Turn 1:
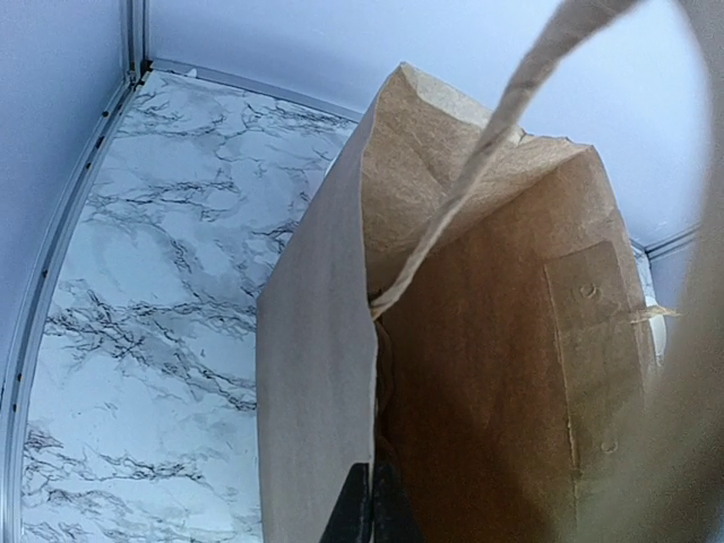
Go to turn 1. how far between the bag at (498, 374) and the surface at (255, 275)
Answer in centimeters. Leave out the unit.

27.4

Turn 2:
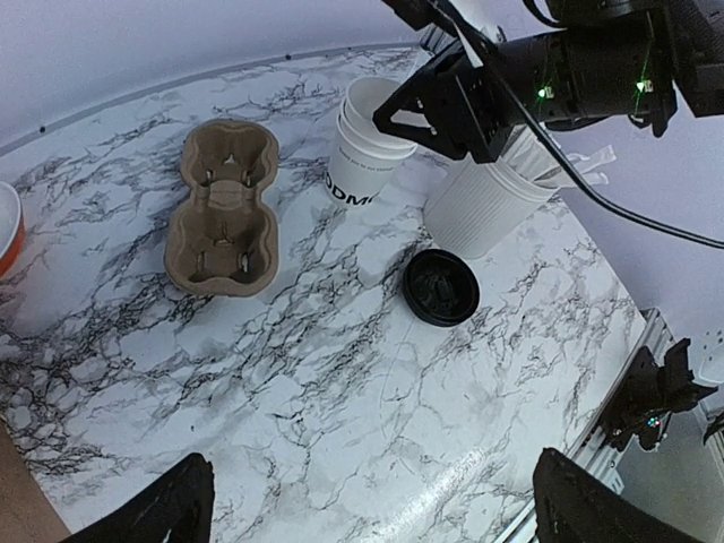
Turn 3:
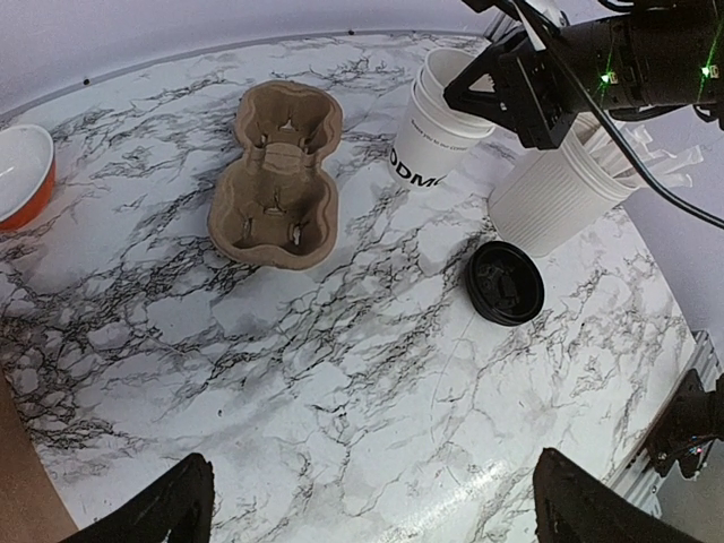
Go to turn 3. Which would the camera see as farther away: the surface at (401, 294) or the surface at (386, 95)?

surface at (386, 95)

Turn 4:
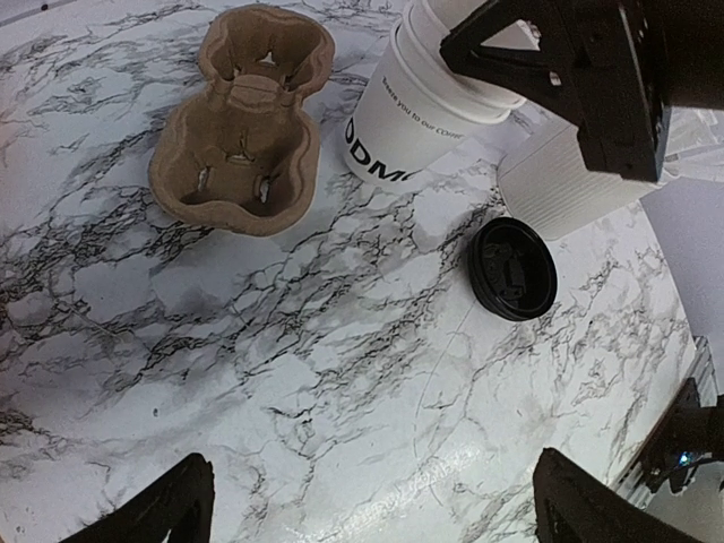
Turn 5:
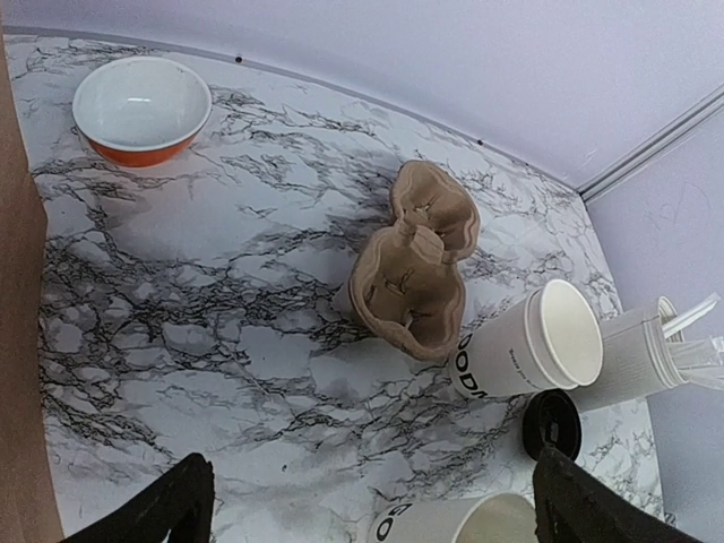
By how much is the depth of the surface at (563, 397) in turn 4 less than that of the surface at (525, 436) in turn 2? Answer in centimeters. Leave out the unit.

7.6

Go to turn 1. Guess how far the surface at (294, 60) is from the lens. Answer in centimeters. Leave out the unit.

46.6

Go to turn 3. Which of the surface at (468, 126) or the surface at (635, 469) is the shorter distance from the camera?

surface at (468, 126)

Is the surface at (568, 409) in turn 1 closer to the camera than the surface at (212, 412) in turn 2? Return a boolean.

True

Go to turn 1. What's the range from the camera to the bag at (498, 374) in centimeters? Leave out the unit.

21.1

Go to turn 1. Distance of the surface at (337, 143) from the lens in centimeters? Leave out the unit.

49.5

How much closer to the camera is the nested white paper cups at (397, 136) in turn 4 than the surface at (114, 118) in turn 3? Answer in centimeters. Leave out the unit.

10.6

